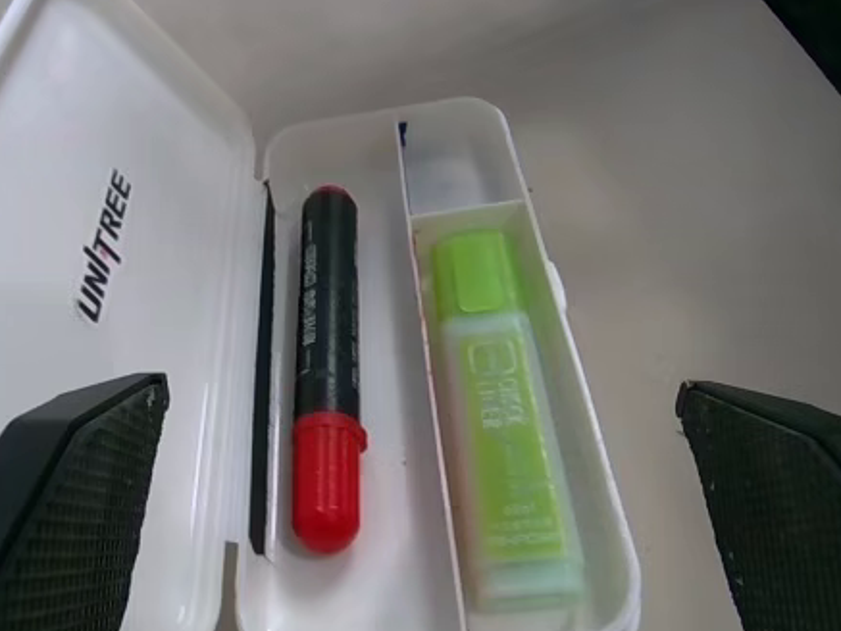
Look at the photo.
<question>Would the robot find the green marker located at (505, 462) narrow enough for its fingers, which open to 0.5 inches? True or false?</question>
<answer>False</answer>
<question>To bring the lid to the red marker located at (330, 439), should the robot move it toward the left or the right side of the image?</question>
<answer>Right</answer>
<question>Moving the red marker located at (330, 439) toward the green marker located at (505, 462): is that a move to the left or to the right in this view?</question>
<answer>Right</answer>
